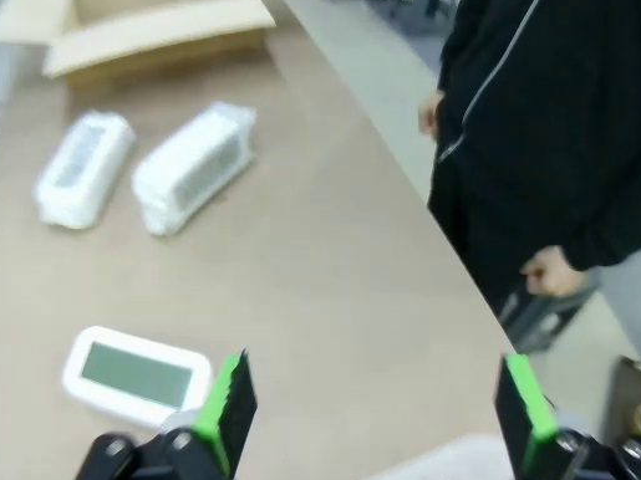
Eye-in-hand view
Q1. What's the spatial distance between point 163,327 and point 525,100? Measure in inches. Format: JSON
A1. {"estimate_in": 19.5}

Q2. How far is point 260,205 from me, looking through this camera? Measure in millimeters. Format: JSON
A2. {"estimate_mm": 542}

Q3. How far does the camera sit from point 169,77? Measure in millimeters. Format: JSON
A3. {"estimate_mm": 684}

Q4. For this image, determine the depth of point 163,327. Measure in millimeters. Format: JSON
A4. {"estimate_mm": 442}

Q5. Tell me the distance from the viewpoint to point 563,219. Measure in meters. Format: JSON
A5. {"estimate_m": 0.564}

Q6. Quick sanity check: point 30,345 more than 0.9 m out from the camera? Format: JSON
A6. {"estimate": false}

